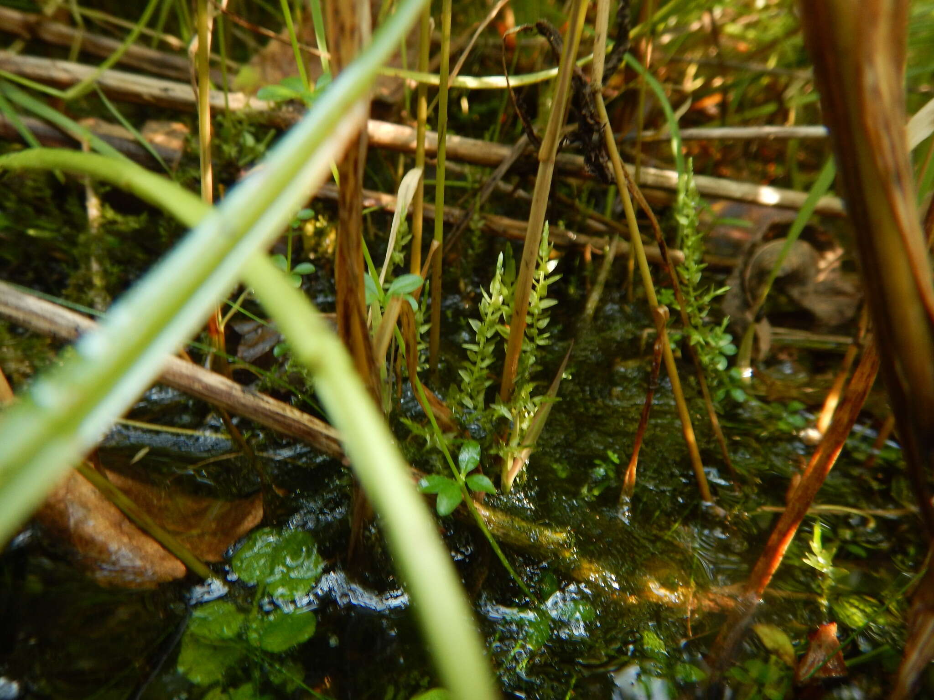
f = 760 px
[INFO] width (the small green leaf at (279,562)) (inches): 0.6
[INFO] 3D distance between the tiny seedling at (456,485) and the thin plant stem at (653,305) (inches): 2.6
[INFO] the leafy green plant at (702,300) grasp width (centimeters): 1.9
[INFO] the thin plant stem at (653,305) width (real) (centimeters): 0.2
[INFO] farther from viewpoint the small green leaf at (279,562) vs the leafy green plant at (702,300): leafy green plant
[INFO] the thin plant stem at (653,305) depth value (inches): 7.3
